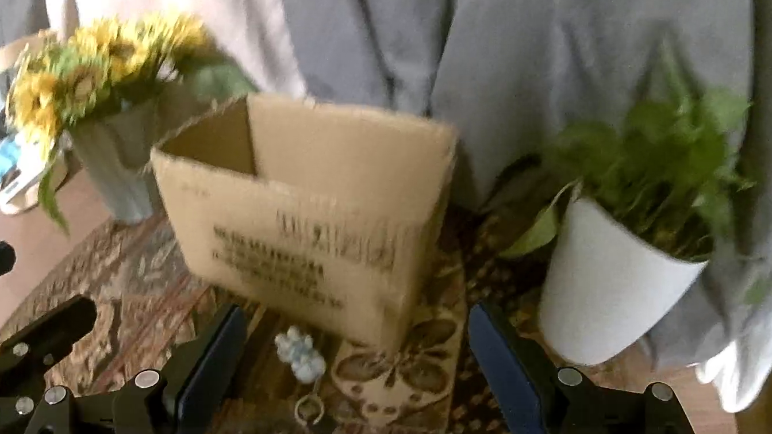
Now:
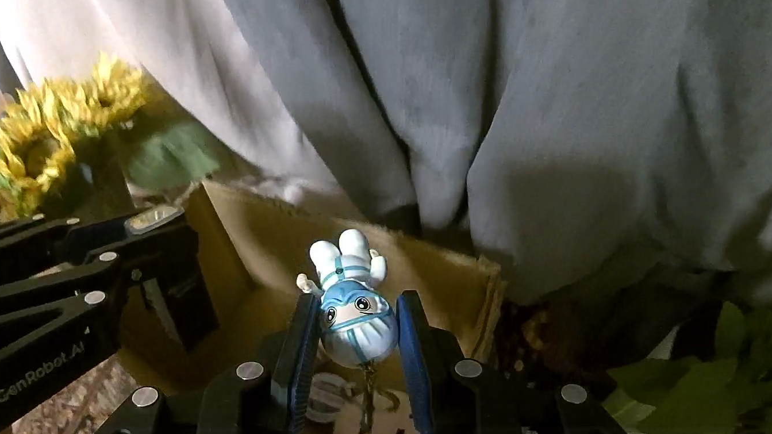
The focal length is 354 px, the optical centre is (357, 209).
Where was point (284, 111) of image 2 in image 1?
[296, 73]
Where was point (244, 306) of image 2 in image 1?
hidden
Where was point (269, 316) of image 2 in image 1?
hidden
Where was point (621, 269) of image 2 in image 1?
[548, 180]
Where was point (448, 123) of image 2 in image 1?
[420, 60]
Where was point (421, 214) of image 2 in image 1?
hidden
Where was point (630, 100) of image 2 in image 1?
[514, 21]
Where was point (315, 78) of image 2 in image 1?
[343, 25]
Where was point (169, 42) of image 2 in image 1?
[231, 4]
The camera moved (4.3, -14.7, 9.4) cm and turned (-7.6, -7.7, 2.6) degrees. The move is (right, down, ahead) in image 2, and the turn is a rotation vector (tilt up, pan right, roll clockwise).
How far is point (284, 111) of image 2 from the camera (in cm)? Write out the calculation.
Match in image 1: (296, 73)
Lens distortion: too large to triangulate
Depth by eye: about 35.2 cm
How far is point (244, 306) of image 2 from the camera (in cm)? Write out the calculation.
Match in image 1: hidden, so can't triangulate
Depth by eye: about 33.4 cm
